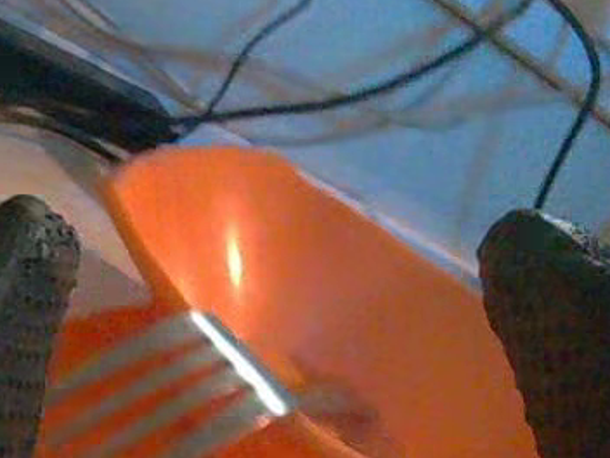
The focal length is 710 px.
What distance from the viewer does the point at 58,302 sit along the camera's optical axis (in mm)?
90

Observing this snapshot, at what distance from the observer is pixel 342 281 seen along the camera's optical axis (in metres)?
0.294

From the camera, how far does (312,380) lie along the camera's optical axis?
0.274 metres

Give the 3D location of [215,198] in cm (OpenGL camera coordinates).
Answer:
(-3.5, 1.2, -27.0)

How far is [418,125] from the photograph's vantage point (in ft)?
1.781

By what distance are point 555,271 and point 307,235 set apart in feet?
0.687

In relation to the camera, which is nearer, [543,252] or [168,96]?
[543,252]

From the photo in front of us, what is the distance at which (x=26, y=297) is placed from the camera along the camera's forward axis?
7.8 cm

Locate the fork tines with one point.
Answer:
(170,418)

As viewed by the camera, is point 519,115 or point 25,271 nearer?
point 25,271

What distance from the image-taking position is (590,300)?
83 millimetres

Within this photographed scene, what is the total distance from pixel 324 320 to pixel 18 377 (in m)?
0.218

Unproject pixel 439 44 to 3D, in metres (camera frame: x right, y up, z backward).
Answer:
(0.095, 0.133, -0.514)

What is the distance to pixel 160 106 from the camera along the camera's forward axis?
46.7cm

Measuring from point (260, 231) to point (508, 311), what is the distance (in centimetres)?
19.5

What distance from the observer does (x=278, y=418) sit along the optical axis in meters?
0.125

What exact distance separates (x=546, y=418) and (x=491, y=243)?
26mm

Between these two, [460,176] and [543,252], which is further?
[460,176]
